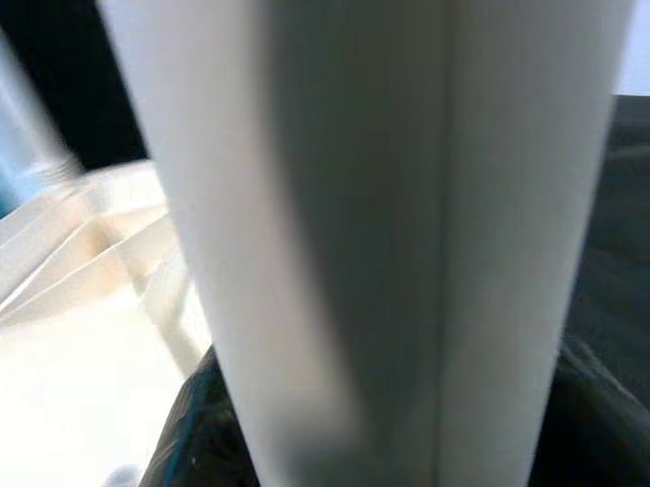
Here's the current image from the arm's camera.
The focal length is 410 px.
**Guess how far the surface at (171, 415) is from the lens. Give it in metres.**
About 0.064 metres from the camera.

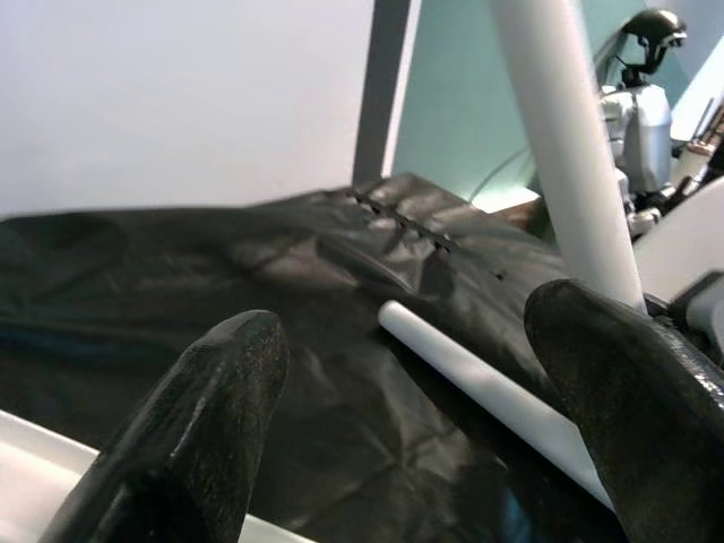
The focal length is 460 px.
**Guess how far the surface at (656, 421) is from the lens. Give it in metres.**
About 0.064 metres from the camera.

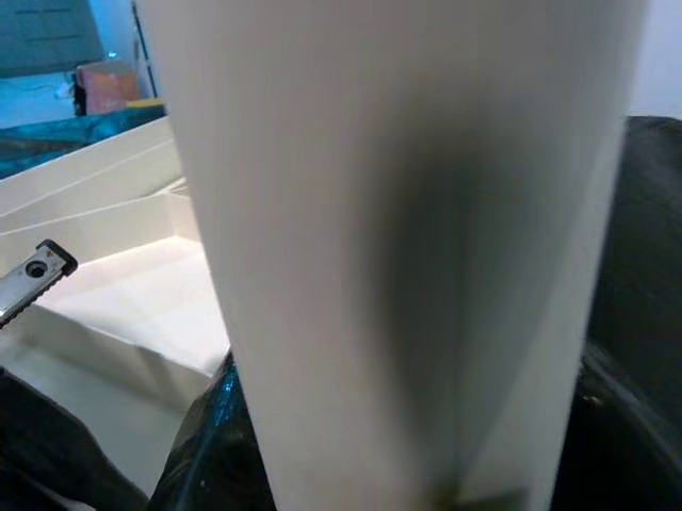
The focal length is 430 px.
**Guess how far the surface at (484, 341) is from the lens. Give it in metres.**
About 0.053 metres from the camera.

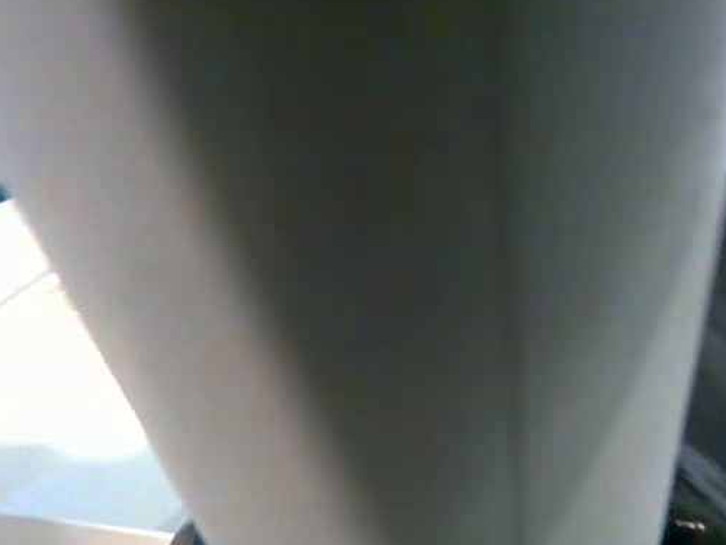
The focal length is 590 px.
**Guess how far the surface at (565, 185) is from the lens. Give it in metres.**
About 0.043 metres from the camera.

